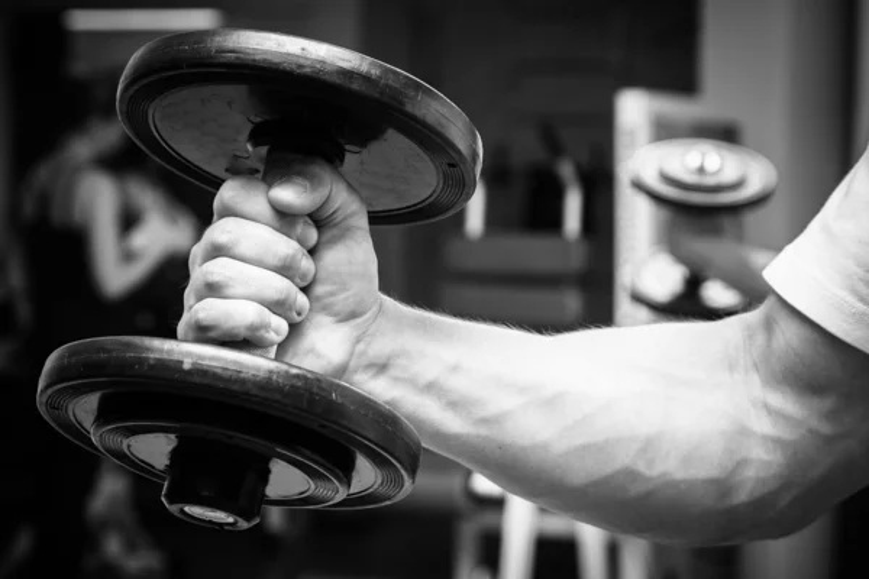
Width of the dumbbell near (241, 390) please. Around 18.1 centimetres, I'd say.
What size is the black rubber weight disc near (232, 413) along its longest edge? It comes to about 18.7 centimetres.
